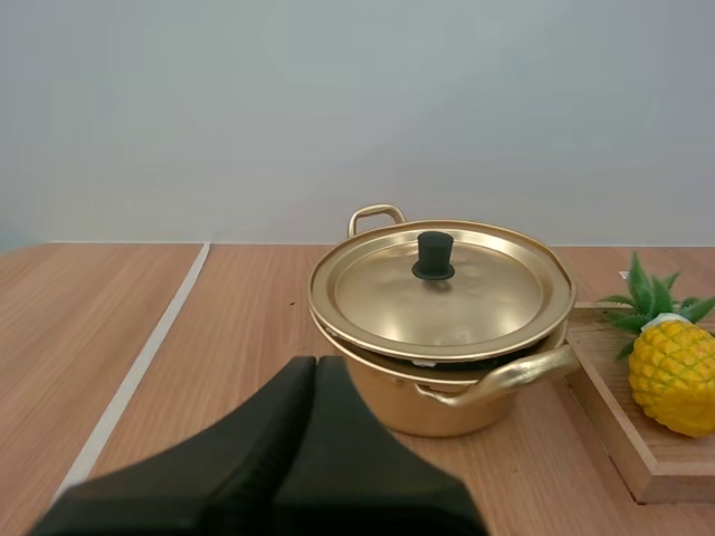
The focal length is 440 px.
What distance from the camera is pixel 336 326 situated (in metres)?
0.250

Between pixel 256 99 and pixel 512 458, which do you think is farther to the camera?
pixel 256 99

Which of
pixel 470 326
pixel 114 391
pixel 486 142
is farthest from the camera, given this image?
pixel 486 142

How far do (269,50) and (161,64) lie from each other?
100mm

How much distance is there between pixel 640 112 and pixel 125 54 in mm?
496

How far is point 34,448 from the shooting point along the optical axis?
0.259m

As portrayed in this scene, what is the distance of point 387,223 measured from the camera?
19.23 inches

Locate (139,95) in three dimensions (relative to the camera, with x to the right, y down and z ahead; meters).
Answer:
(-0.212, -0.158, 0.409)

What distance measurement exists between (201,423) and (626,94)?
1.552 feet

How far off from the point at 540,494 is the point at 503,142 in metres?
0.327

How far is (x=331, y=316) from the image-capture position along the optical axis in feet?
0.851

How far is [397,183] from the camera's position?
1.522 ft

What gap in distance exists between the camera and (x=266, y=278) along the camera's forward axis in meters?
0.434

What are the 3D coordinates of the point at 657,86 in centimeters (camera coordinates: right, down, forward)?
(28.7, -17.1, 42.0)

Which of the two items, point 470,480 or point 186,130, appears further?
point 186,130

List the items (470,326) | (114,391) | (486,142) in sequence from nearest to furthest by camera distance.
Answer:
(470,326), (114,391), (486,142)

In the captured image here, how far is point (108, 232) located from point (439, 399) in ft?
1.389

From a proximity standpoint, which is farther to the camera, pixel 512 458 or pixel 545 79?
pixel 545 79

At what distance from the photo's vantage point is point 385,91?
415mm

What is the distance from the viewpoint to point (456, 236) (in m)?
0.346

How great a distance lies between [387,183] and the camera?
1.520 ft

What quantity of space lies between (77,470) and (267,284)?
0.214m

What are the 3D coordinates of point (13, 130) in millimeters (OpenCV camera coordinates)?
(-340, -129, 421)
